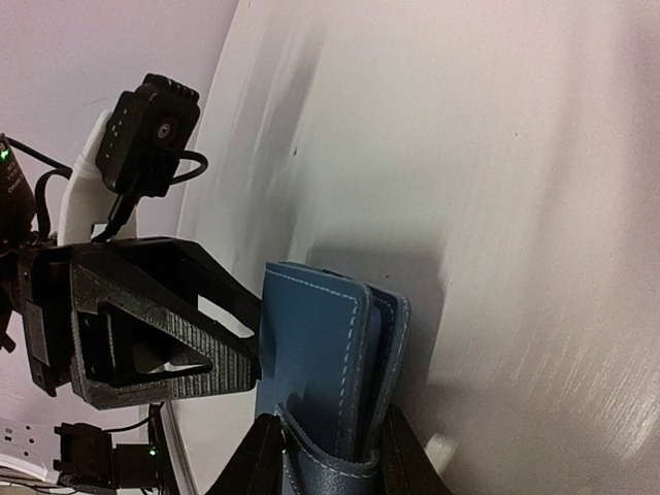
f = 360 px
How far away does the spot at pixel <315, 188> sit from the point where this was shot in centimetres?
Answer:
Around 15.4 centimeters.
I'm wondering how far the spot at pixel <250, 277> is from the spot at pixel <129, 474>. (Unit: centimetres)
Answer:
Around 35.1 centimeters.
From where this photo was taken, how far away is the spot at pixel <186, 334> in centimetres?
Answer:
Around 11.2 centimeters.
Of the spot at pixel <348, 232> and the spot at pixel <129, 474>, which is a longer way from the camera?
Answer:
The spot at pixel <129, 474>.
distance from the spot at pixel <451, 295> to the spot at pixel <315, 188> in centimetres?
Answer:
Around 8.6 centimeters.
